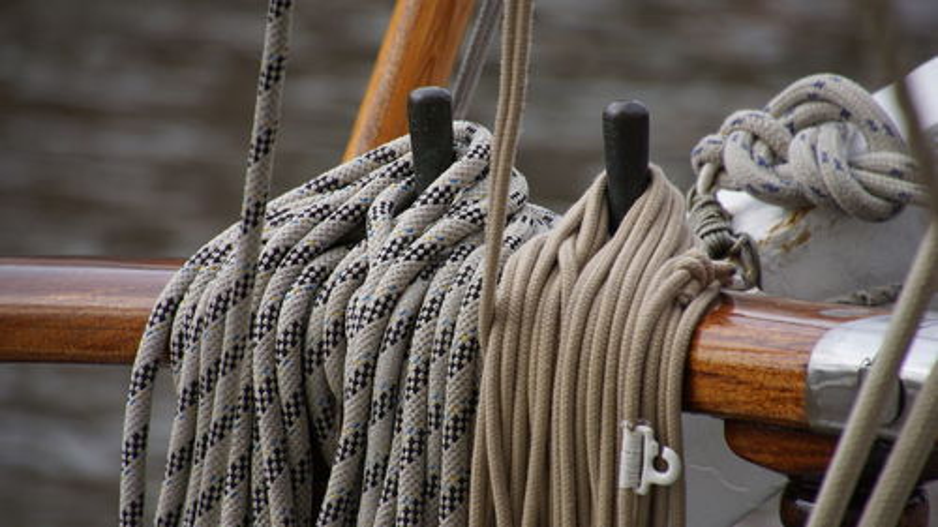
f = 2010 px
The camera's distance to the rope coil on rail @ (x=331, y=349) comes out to 1.30 m.
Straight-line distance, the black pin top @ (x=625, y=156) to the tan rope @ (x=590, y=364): 0.14 m.
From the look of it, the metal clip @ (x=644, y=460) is 1.19 m from the camera.
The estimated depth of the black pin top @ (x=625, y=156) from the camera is 1.26 m.
